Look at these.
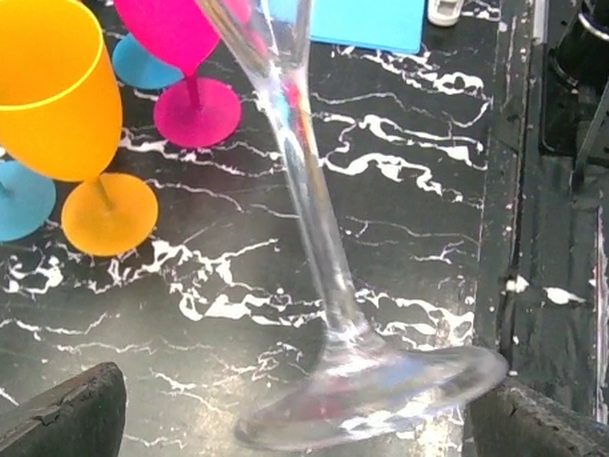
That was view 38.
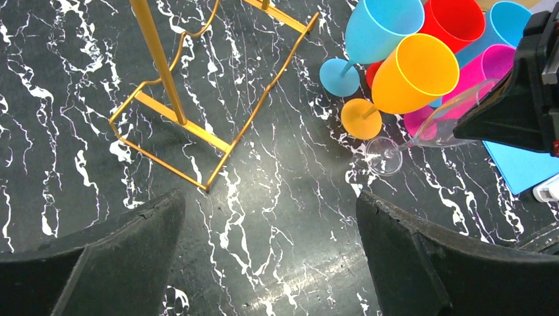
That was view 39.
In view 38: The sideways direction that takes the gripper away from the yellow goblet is right.
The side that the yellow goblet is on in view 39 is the right.
